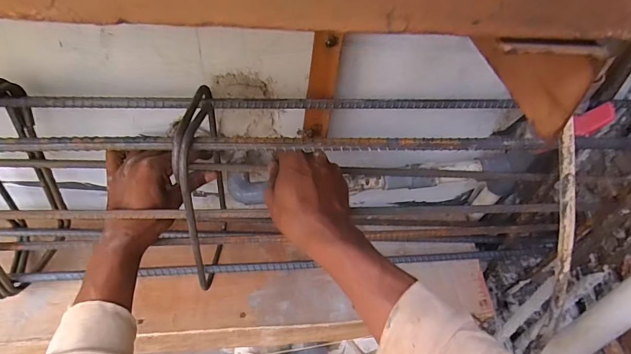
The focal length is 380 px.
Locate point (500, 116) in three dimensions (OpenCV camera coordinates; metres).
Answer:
(0.256, -0.083, 0.529)

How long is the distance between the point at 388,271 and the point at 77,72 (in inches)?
14.93

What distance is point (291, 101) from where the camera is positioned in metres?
0.472

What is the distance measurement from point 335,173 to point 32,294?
41.9 centimetres

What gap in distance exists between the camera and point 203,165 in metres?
0.451

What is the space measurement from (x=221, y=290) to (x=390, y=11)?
0.488m

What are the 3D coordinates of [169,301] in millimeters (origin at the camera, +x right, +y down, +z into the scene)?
(-190, 162, 496)

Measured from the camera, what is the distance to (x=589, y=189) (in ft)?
2.040

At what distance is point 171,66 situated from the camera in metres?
0.419

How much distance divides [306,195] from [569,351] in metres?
0.329

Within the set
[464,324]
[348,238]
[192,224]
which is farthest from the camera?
[192,224]

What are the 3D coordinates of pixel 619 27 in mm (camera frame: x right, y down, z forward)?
(72, -35, 90)

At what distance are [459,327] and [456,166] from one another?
0.902 ft

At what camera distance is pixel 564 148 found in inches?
9.51

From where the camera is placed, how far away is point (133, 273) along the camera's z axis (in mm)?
372

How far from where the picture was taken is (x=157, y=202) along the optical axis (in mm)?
402

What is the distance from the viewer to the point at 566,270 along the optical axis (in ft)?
0.906

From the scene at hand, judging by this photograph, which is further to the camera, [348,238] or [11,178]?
[11,178]

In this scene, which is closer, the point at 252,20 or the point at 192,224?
the point at 252,20

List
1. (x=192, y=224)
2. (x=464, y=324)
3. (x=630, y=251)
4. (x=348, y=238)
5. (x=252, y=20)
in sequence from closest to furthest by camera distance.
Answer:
1. (x=252, y=20)
2. (x=464, y=324)
3. (x=348, y=238)
4. (x=192, y=224)
5. (x=630, y=251)

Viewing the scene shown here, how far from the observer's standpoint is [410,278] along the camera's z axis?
0.301 meters

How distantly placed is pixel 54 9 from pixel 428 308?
27.4cm

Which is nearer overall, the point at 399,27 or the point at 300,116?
the point at 399,27
